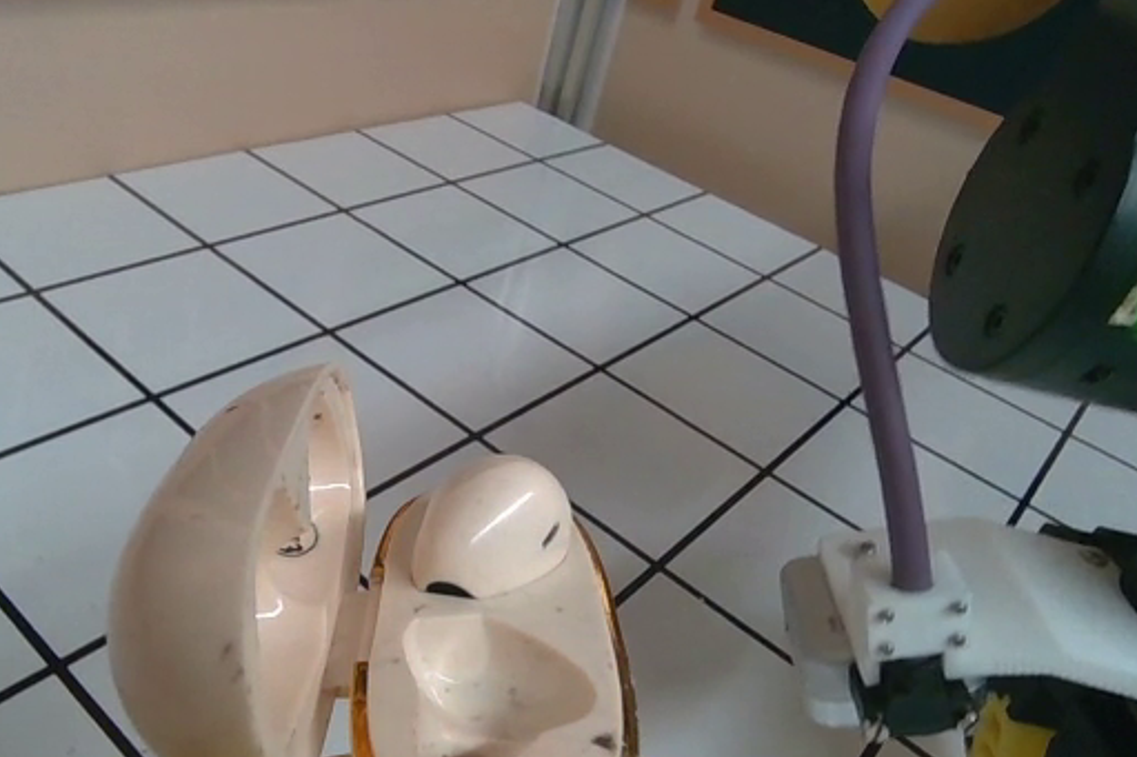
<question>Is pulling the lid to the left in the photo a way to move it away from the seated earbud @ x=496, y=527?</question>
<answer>Yes.</answer>
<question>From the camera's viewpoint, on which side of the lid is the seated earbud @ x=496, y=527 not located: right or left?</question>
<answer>Left.</answer>
